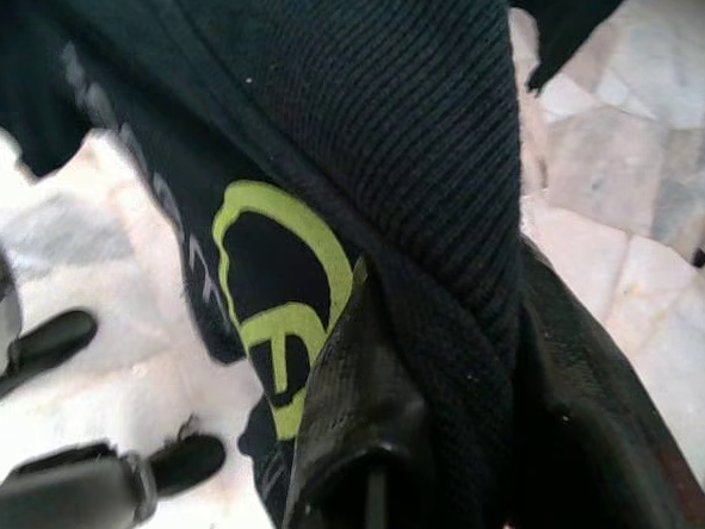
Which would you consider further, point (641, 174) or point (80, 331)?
point (641, 174)

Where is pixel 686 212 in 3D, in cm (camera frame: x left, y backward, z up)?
(-70.0, -98.5, 10.9)

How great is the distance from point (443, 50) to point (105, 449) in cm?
45.9

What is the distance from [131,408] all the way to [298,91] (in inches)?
30.24

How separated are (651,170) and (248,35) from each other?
1150mm

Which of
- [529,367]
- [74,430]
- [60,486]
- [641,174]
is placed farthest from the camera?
[641,174]

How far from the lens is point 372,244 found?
6.4 centimetres

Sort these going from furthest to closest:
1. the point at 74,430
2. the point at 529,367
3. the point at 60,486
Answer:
the point at 74,430
the point at 60,486
the point at 529,367

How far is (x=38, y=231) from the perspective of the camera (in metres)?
0.79

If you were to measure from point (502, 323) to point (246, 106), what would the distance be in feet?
0.19

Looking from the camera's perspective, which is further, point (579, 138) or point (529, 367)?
point (579, 138)

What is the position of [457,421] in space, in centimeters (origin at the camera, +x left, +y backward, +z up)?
(-1.2, -5.6, -1.8)

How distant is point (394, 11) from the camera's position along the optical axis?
6.3cm

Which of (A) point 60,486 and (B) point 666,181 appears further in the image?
(B) point 666,181

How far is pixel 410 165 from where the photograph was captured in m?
0.06

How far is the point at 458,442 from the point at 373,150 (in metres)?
0.04

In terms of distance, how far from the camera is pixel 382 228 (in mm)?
63

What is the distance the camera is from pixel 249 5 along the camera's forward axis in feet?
0.27

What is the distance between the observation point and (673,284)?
92.8cm

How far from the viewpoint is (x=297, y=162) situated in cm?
7.5

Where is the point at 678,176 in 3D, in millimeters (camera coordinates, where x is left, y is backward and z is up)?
(-703, -1014, 189)

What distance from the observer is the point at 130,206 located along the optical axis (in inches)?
32.71
